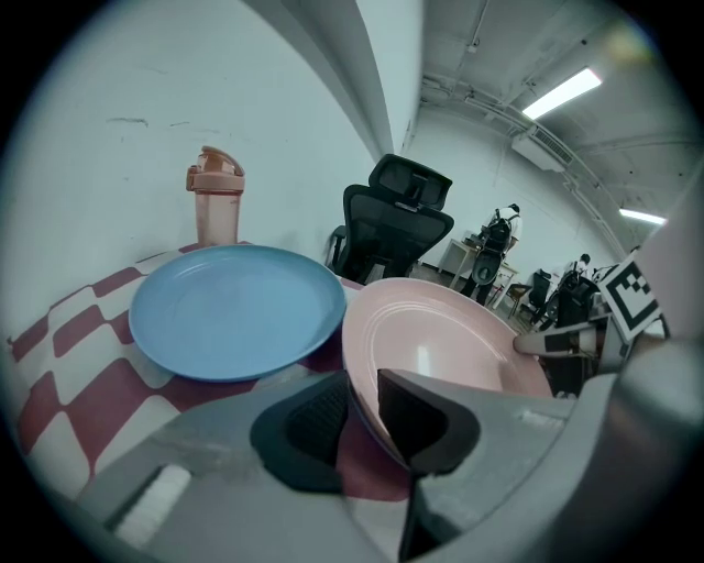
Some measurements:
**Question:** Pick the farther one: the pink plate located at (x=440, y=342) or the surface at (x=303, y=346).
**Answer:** The pink plate located at (x=440, y=342)

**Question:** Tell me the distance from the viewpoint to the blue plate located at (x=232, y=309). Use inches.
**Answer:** About 6.5 in

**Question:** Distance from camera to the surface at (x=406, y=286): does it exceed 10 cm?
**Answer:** Yes

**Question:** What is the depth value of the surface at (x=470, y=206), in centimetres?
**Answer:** About 252.9 cm

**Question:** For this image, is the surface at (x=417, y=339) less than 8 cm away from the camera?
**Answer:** No

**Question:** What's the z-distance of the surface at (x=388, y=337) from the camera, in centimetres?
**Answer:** About 16.1 cm

